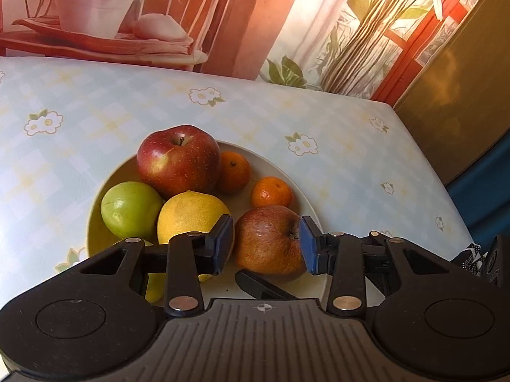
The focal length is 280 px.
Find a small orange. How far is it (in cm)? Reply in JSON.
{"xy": [269, 190], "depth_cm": 22.5}
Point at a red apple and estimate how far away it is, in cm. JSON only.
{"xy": [180, 158], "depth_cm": 17.9}
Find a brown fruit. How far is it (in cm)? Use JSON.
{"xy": [267, 239], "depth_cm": 17.1}
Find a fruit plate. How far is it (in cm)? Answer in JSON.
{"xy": [308, 285], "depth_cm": 19.6}
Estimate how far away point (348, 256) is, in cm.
8.2
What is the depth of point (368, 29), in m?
0.45
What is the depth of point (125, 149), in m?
0.23
